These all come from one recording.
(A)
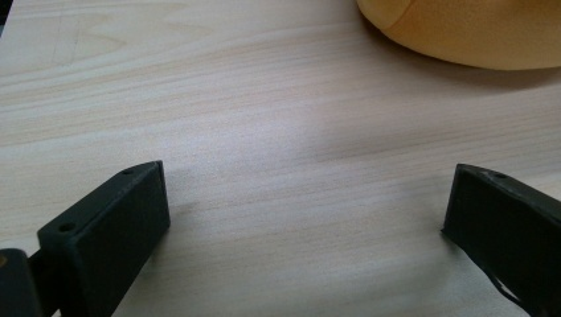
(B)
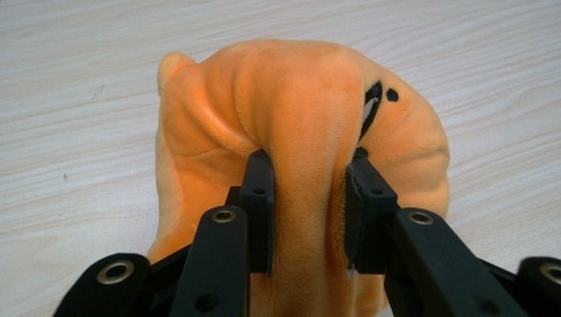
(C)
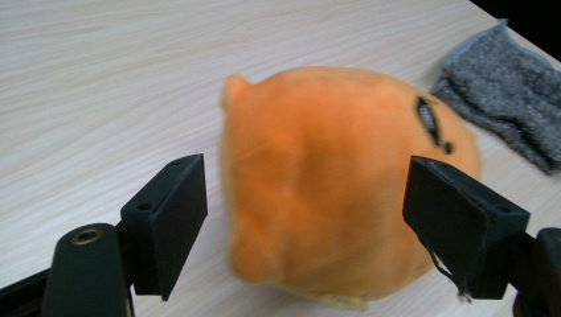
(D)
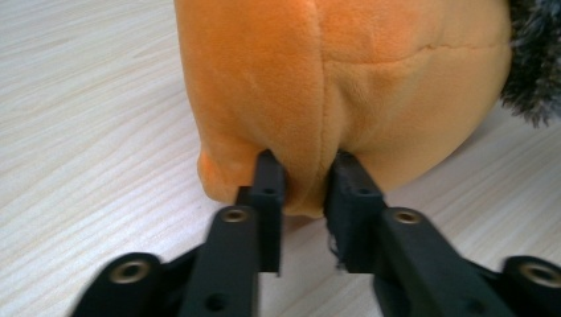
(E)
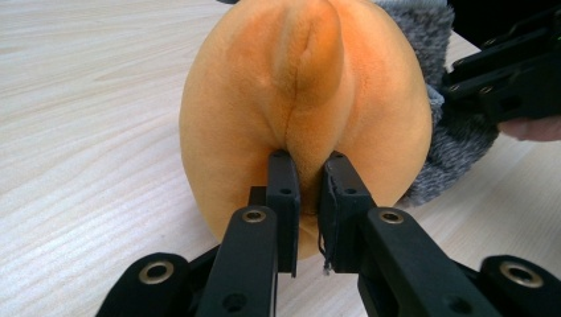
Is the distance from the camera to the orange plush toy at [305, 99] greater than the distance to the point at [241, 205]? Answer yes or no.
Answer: No
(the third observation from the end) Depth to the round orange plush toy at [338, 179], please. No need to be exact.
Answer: It's 12 centimetres away.
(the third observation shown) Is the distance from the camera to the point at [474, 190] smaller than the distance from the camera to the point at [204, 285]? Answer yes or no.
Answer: Yes
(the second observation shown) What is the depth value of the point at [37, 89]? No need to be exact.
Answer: 24 centimetres or so.
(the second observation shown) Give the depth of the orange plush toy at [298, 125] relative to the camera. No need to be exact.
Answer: About 9 centimetres.
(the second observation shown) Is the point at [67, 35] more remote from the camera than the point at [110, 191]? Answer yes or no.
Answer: Yes
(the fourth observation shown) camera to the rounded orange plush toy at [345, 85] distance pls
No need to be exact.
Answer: Roughly 9 centimetres from the viewpoint.
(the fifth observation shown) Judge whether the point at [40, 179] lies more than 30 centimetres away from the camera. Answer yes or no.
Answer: No
